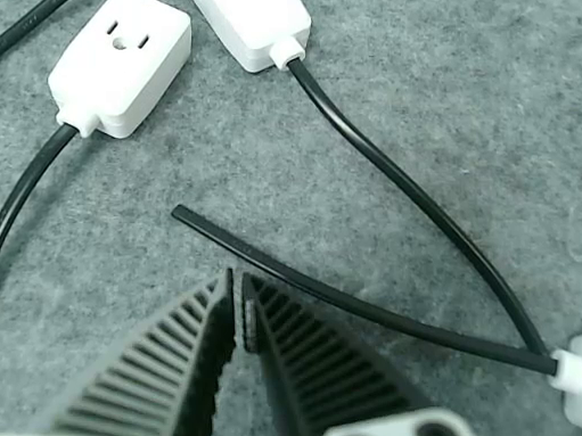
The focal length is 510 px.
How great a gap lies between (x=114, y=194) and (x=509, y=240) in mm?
136

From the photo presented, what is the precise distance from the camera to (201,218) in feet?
0.547

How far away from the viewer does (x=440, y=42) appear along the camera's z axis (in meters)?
0.208

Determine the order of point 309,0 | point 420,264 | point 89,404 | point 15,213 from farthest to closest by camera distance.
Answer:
point 309,0 → point 420,264 → point 15,213 → point 89,404

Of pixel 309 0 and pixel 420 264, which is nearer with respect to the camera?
pixel 420 264

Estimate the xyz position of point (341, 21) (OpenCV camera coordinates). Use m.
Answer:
(0.020, -0.080, 0.206)

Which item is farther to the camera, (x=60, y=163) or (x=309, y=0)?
(x=309, y=0)

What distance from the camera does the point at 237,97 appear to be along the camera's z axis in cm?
18.7

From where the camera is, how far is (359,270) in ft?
0.558

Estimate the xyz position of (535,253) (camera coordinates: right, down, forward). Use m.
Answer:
(0.085, 0.012, 0.180)

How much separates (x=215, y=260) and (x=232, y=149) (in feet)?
0.132

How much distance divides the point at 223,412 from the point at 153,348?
5.8 cm

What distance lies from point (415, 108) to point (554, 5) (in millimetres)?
90

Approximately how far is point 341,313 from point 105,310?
73 mm

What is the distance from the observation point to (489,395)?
161 mm

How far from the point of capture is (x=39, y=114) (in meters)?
0.176

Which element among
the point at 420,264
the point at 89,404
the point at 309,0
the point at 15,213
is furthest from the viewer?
the point at 309,0

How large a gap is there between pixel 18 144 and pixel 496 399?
17.4cm

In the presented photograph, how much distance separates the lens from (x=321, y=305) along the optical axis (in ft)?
0.541

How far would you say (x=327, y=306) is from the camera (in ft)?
0.542

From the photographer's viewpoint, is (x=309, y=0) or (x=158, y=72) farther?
(x=309, y=0)

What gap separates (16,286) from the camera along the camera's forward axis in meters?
0.155

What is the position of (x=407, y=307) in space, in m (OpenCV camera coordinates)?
(0.037, 0.029, 0.168)
